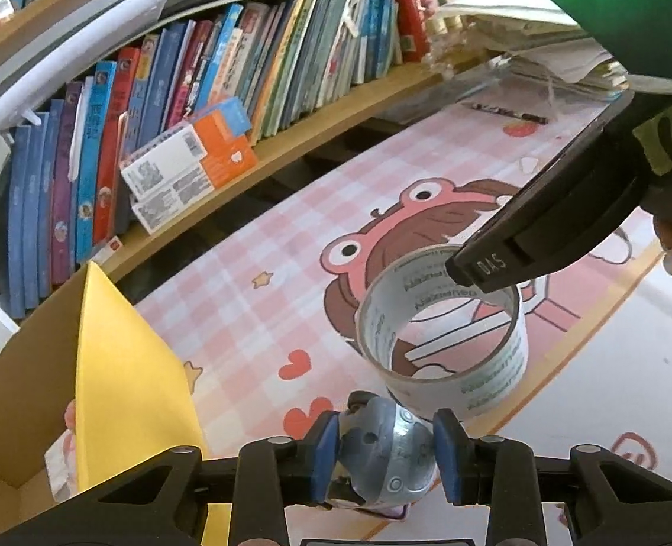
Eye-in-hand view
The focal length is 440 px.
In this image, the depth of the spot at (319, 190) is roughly 46.1 cm.
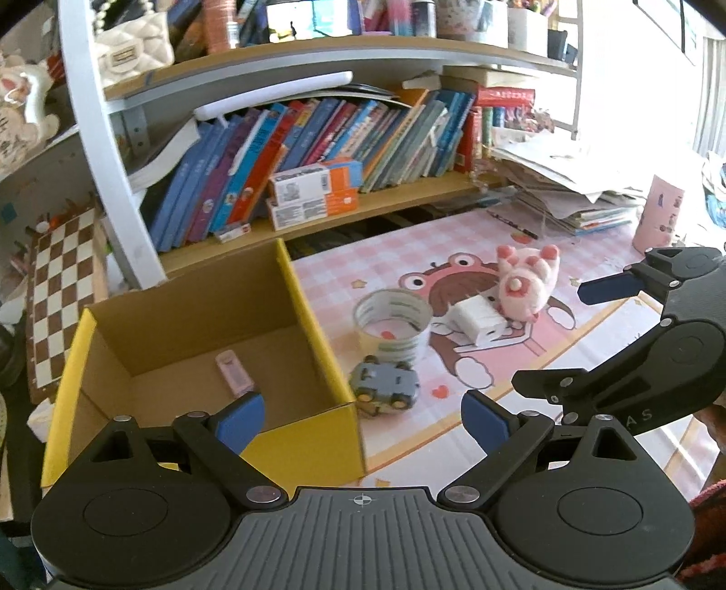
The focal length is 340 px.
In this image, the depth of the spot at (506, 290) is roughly 36.2 cm.
